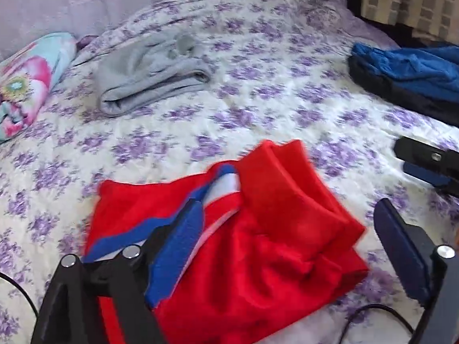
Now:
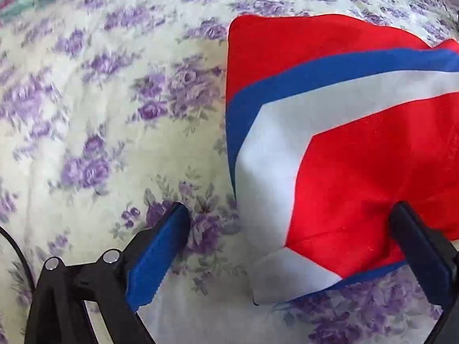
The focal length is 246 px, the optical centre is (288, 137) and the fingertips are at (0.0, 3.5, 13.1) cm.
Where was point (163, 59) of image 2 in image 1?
[71, 221]
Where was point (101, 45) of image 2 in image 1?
[36, 206]
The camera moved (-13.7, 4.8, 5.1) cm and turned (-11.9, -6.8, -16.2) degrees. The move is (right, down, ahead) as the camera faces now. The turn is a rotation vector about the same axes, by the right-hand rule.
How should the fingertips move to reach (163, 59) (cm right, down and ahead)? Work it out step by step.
Match in image 1: (71, 221)
Lens distortion: too large to triangulate
Estimated depth ≈ 17.6 cm
Right of the camera ≈ -10.3 cm
Down from the camera ≈ -6.4 cm
From the fingertips = (right, down, depth) - fingertips = (-10.3, -6.4, 17.6) - (0.0, 3.5, 13.1) = (-10.3, -9.9, 4.5) cm
If I closed now, would that point be between the fingertips? no
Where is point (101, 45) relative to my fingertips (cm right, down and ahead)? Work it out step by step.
Match in image 1: (36, 206)
Lens distortion: too large to triangulate
Estimated depth ≈ 17.6 cm
Right of the camera ≈ -18.4 cm
Down from the camera ≈ -9.1 cm
From the fingertips = (right, down, depth) - fingertips = (-18.4, -9.1, 17.6) - (0.0, 3.5, 13.1) = (-18.4, -12.6, 4.5) cm
If I closed now, would that point be between the fingertips? no
